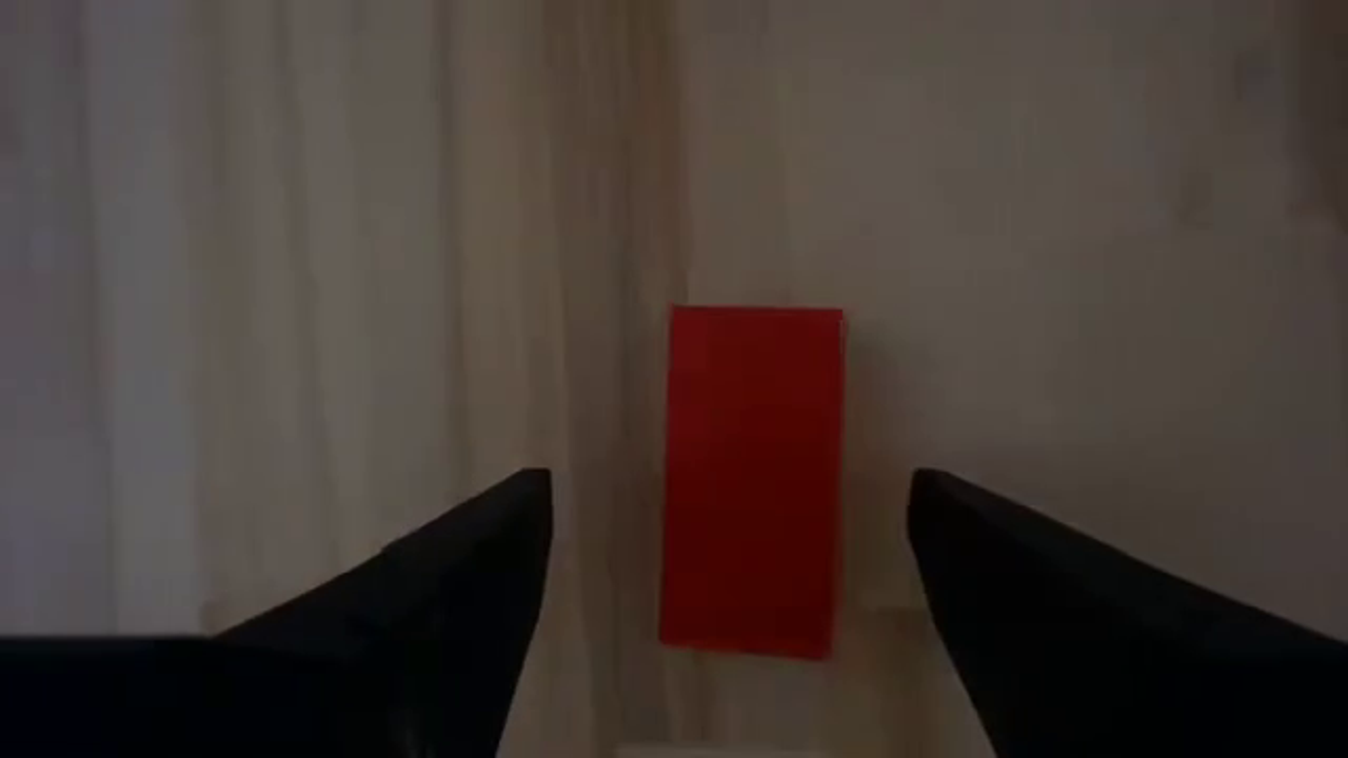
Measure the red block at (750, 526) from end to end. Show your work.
Physical size ≈ 5.7 cm
Edges: (746, 651), (758, 308)
Size in the image = √((758 - 746)² + (651 - 308)²) = 343 px
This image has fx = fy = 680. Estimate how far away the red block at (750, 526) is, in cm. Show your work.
Distance from the camera = focal length · physical size / size in the image = 680 · 5.7 / 343 = 11.3 cm
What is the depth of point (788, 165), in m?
0.133
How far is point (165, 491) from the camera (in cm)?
15.7
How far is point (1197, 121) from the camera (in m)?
0.120
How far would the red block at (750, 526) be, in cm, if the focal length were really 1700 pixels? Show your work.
Distance from the camera = focal length · physical size / size in the image = 1700 · 5.7 / 343 = 28.3 cm
